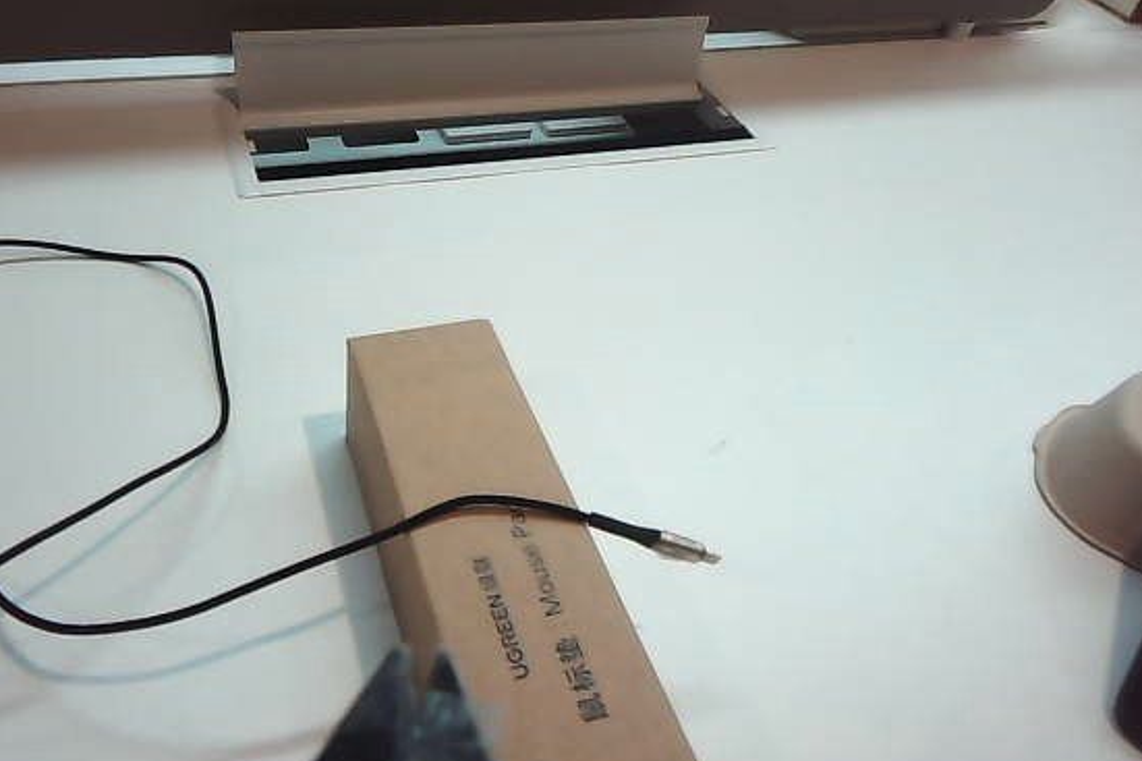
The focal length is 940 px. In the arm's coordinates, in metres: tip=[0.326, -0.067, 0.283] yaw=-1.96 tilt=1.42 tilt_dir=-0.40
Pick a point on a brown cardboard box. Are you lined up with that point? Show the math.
Brown cardboard box: at (515, 589)
Going straight down, the gripper lands: below the picture
Offset right in the picture ≈ 0.025 m
Offset up in the picture ≈ 0.144 m
Picture right, in the arm's axes = (cos(yaw), sin(yaw)) = (cos(-1.96), sin(-1.96)) = (-0.379, -0.925)
Picture up, in the arm's axes = (-sin(yaw), cos(yaw)) = (0.925, -0.379)
Move = offset right · picture right + offset up · picture up = 0.025 · (-0.379, -0.925) + 0.144 · (0.925, -0.379) = (0.124, -0.078) m
Target = tip + move = (0.326, -0.067) + (0.124, -0.078) = (0.450, -0.145) m
Length of the move = √(0.124² + (-0.078)²) = 0.146 m
Lined up (within 0.02 m)? 0.146 ≥ 0.02, so no
